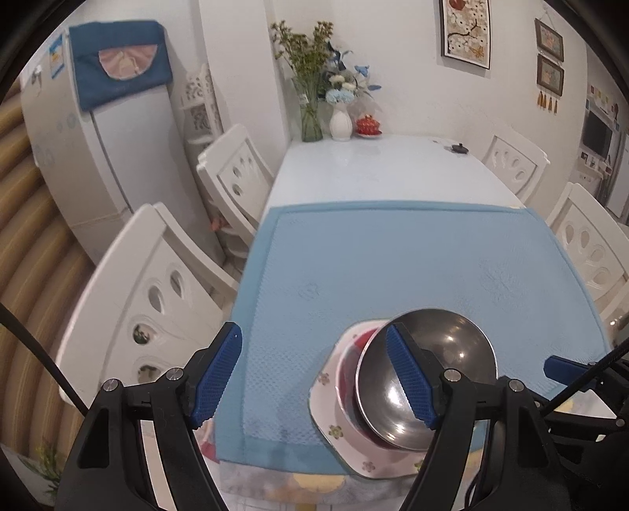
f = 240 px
If I'm looking through this camera, how far away is the white chair at [138, 315]? Use cm.
Answer:
about 28cm
Please determine how far apart the red cup at [368, 125] and the white chair at [138, 315] are. Use cm.
Answer:
about 97cm
Does the spot at [304, 127] fall at a range of less than 130cm from the camera?
Answer:
yep
In this picture, how far from the camera is the spot at [178, 365]? Use cm.
Answer:
about 32cm
What's the depth of the vase at [340, 122] in this frame? Use cm.
Answer:
about 82cm
How far away does the floral plate at [328, 409] sit from the point where this was shot? Use cm.
Answer:
about 21cm
Next: the steel bowl at [464, 340] or the red cup at [368, 125], which is closer to the camera?
Answer:
the steel bowl
Depth to the spot at [270, 105], please. Use cm.
Answer:
about 72cm
